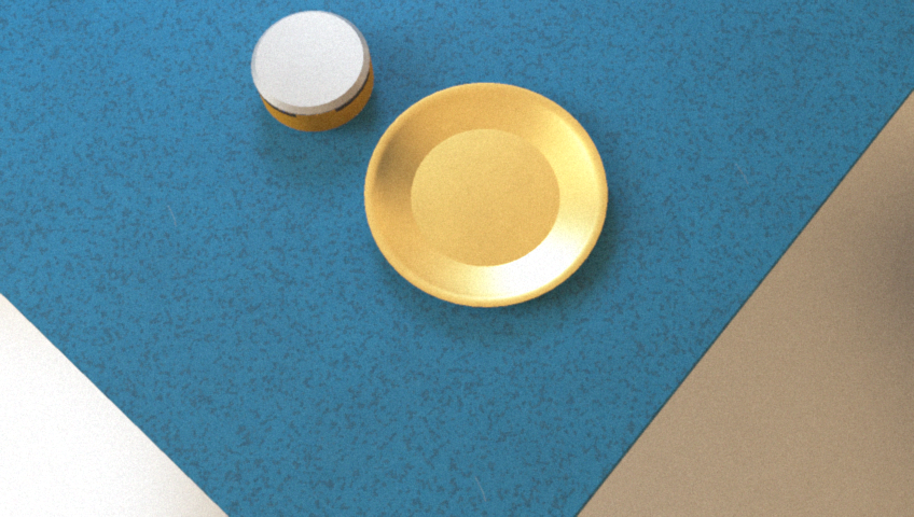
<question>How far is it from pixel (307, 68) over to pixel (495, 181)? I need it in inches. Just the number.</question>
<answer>6.1</answer>
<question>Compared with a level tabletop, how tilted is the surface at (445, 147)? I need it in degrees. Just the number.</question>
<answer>1</answer>
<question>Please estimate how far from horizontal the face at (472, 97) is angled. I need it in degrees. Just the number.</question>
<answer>25</answer>
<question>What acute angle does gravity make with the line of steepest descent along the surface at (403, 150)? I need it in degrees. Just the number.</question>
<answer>68</answer>
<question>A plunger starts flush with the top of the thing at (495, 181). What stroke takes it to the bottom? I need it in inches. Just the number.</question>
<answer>0.4</answer>
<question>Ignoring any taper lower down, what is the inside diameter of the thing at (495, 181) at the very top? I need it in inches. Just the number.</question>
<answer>6.3</answer>
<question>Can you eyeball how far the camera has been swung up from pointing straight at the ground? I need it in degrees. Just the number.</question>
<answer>19</answer>
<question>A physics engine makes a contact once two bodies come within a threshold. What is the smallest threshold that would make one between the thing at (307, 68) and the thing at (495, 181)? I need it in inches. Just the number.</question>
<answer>1.1</answer>
